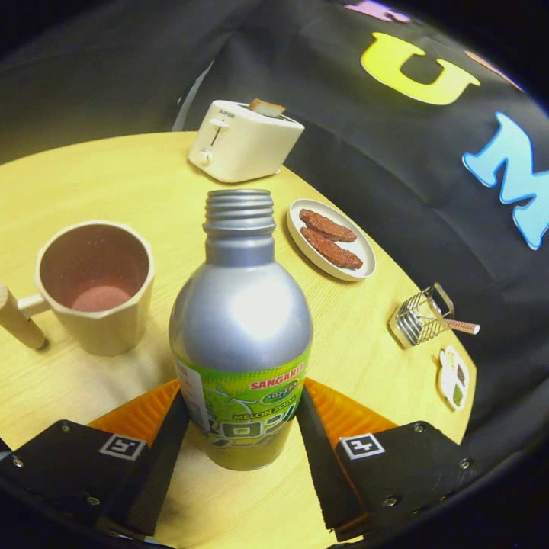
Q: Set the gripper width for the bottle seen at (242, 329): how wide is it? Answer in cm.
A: About 5.4 cm.
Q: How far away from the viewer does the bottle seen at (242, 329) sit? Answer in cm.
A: Approximately 8.2 cm.
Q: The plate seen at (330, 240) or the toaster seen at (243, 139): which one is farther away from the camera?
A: I'd go with the plate.
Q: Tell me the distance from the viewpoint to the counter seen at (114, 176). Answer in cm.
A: 36.0 cm.
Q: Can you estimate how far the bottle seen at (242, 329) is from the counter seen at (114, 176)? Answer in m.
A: Looks like 0.430 m.
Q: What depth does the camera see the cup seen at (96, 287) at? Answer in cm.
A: Roughly 19.5 cm from the viewpoint.
